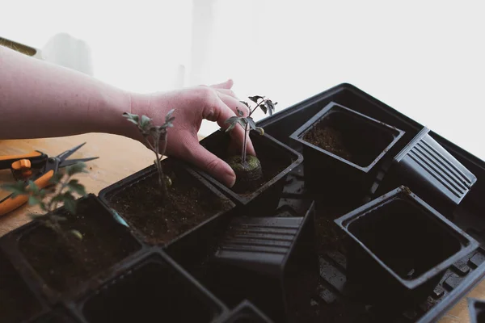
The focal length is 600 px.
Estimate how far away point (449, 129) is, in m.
0.65
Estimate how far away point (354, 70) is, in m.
0.67
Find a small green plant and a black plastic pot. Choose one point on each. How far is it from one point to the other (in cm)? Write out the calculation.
Small green plant: at (243, 161), depth ≈ 54.3 cm
Black plastic pot: at (402, 248), depth ≈ 50.6 cm
Offset in the image plane ≈ 15.2 cm
Depth offset = 54.3 - 50.6 = 3.7 cm
Straight-line distance = sqrt(offset in the image plane^2 + depth offset^2) = sqrt(15.2^2 + 3.7^2) = 15.6 cm
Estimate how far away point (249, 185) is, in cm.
54.1
